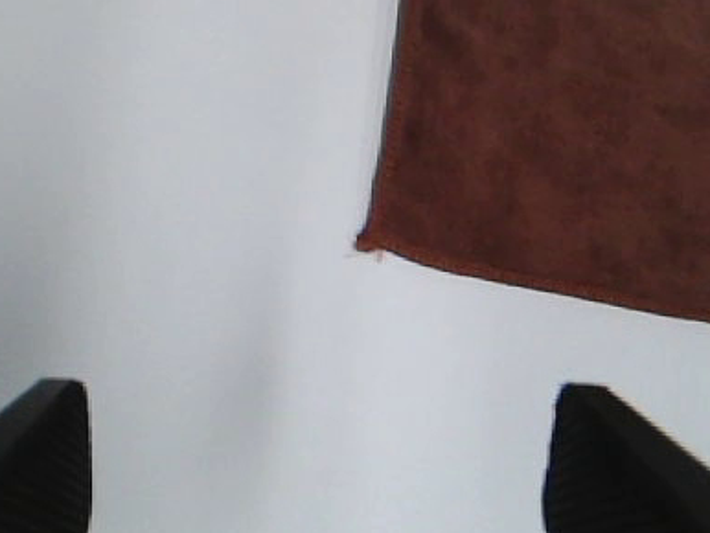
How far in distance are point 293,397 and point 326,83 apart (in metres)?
0.098

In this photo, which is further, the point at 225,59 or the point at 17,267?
the point at 225,59

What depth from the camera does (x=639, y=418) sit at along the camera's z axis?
0.361 ft

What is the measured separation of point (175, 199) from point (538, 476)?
0.501ft

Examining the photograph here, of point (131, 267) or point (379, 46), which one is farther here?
point (379, 46)

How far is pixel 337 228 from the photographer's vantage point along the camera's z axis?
28.0 centimetres

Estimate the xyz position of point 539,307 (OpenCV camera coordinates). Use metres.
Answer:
(0.064, 0.014, 0.318)

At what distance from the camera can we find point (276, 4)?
277 millimetres

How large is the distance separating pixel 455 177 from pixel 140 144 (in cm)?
10.7

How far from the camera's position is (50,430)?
10.2 centimetres

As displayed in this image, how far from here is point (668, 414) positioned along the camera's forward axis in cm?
34.3

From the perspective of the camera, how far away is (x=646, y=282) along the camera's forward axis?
342 mm

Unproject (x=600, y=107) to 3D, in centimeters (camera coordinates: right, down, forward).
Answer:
(9.1, -5.9, 33.9)

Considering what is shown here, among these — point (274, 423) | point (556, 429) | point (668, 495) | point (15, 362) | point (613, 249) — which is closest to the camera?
point (668, 495)

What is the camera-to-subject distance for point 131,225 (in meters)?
0.248

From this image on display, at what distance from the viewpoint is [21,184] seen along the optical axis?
234mm

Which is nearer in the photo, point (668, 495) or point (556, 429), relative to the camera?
point (668, 495)

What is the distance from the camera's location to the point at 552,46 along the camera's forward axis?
331 millimetres

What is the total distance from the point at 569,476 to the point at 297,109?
0.183 metres

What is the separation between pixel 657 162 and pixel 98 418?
0.229 m

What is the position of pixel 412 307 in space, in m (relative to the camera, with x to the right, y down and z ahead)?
(0.018, 0.013, 0.291)

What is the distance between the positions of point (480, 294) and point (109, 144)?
13.2 cm

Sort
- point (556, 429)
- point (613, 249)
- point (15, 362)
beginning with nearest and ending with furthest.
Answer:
point (556, 429), point (15, 362), point (613, 249)
